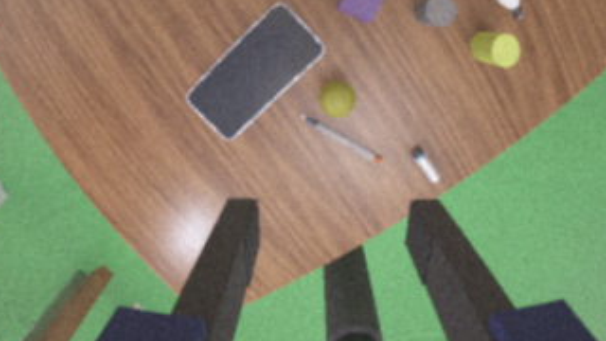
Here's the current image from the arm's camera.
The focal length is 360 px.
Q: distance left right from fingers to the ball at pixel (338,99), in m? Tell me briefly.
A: Close to 0.016m to the right.
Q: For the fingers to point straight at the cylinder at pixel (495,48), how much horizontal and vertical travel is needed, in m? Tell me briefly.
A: 0.178m to the right and 0.074m up in the gripper frame.
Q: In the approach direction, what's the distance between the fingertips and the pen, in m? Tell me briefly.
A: Roughly 0.262m ahead of the tips.
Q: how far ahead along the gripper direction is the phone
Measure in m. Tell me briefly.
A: About 0.259m along the axis.
